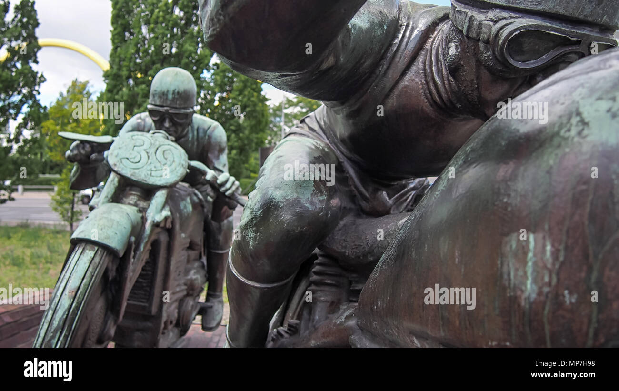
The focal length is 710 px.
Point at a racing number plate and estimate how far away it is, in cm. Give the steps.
Position in the image: (148, 159)
Endpoints: (108, 150), (186, 168)
Apparent span = sqrt((186 - 108)^2 + (168 - 150)^2) = 80 px
Physical span: about 31.0 cm
Distance from the camera = focal length * physical span / apparent span = 710 * 31.0 / 80 = 275.1 cm
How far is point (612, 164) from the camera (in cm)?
129.6
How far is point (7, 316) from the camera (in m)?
3.17
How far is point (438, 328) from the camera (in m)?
1.41
